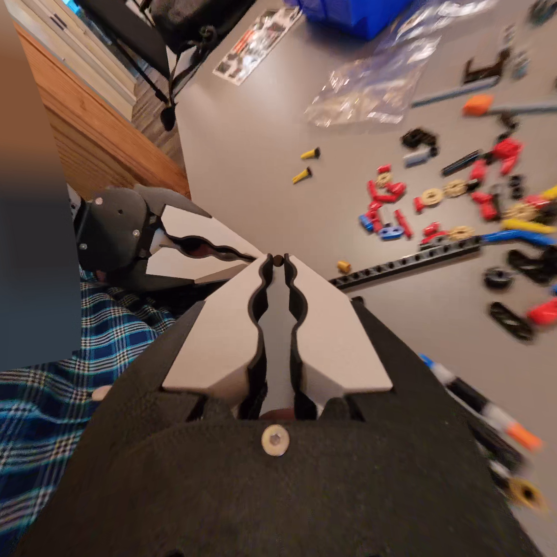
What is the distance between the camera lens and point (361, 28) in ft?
0.865

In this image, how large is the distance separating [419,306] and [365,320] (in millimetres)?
87

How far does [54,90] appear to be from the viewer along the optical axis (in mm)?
412

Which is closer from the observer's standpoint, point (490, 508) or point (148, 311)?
point (490, 508)

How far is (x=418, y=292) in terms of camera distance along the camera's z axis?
15.3cm

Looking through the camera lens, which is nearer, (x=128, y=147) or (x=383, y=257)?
(x=383, y=257)

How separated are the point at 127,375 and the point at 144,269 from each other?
149 millimetres

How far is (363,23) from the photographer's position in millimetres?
256

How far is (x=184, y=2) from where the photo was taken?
0.509 metres

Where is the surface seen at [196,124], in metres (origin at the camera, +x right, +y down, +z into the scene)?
(-0.152, -0.285, 0.433)

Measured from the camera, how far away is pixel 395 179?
0.190 m

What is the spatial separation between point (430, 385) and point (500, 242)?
5.10 inches

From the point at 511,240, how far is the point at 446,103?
0.432ft

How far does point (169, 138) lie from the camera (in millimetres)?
2600

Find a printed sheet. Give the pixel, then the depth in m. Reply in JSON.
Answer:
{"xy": [256, 45], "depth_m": 0.424}

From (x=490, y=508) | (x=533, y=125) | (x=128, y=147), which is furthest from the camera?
(x=128, y=147)

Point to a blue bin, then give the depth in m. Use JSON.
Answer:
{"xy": [355, 18], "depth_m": 0.242}

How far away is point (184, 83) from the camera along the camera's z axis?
555 millimetres

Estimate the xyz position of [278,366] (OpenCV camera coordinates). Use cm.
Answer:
(0.0, 6.9, 18.3)
